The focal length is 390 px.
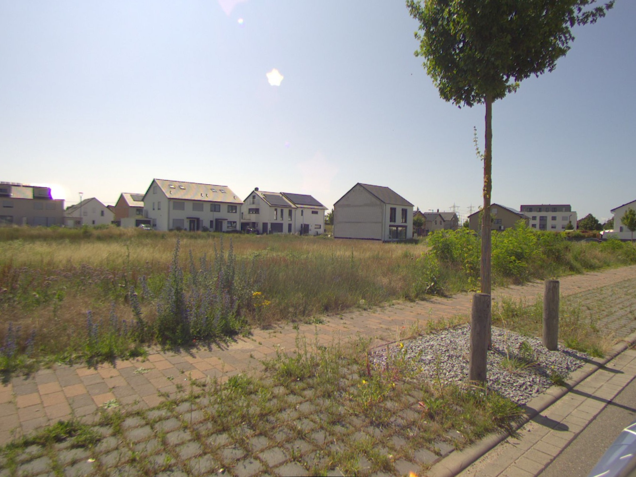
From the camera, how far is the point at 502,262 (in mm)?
11434

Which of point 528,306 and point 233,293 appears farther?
point 528,306

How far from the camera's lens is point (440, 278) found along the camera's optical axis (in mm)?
9554

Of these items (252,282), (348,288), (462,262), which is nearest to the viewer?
(252,282)

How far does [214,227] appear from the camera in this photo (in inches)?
2814

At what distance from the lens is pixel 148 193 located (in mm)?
72856

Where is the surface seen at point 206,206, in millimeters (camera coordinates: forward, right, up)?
(70420, -19847, 5568)

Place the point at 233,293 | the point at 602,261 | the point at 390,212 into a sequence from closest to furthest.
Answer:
1. the point at 233,293
2. the point at 602,261
3. the point at 390,212

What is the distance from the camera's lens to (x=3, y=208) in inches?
3104

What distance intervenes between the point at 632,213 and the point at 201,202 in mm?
64404

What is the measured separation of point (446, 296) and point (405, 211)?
202 feet

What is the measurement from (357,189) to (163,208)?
33.3 meters

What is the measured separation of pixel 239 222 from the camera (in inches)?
2943

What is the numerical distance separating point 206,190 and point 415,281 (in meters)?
69.7

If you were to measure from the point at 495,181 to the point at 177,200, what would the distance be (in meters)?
67.7

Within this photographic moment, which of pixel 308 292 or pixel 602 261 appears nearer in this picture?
pixel 308 292

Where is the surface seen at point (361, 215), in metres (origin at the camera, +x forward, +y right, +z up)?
(67.98, 7.49, 3.87)

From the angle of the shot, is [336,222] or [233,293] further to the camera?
[336,222]

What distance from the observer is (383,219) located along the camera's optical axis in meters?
64.2

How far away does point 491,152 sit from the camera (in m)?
4.75

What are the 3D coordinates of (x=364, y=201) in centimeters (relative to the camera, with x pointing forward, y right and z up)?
(6755, 792, 611)

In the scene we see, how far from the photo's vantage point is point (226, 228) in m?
73.1

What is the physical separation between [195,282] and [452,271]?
7010 millimetres
